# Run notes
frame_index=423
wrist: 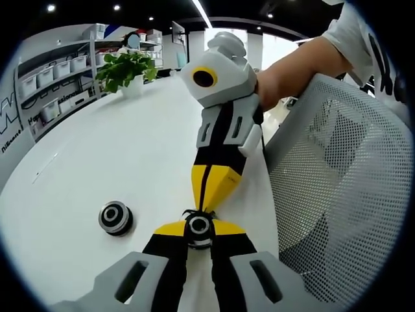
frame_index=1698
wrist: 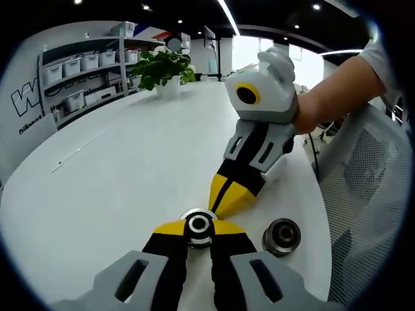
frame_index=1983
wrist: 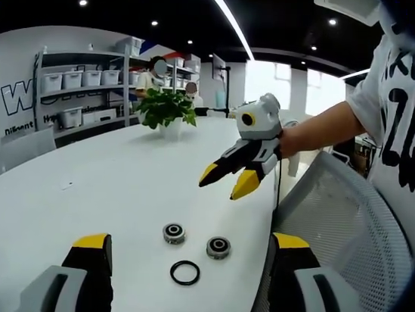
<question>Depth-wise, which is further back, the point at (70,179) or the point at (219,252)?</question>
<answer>the point at (70,179)</answer>
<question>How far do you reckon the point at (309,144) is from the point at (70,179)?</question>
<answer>721 mm</answer>
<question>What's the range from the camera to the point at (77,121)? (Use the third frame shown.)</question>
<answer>1660 mm</answer>
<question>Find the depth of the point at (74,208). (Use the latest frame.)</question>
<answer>288 mm</answer>
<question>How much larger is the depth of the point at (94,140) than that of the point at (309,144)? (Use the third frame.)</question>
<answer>583 mm</answer>
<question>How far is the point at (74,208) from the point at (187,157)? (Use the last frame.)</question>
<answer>472 mm</answer>
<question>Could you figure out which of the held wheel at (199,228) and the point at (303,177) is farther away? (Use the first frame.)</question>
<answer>the point at (303,177)</answer>
